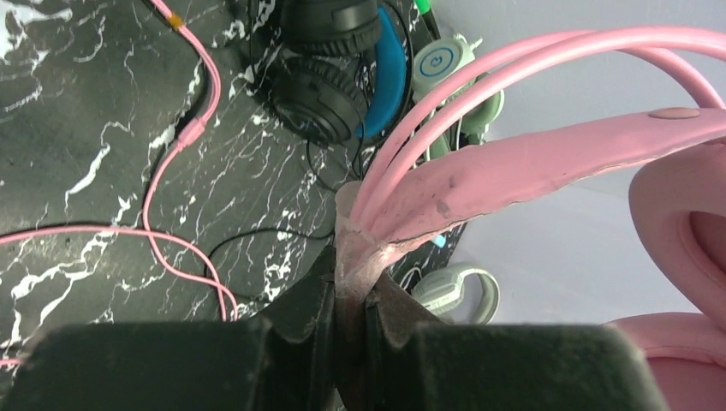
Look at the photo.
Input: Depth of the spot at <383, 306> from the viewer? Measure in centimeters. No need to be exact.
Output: 8 centimeters
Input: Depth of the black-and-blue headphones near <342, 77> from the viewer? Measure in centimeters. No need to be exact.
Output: 36 centimeters
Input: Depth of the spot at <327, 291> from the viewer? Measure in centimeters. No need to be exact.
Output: 9 centimeters
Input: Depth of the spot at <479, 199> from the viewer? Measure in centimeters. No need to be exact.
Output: 10 centimeters
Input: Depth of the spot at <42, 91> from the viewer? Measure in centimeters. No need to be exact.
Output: 27 centimeters
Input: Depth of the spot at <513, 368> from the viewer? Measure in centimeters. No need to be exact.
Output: 3 centimeters
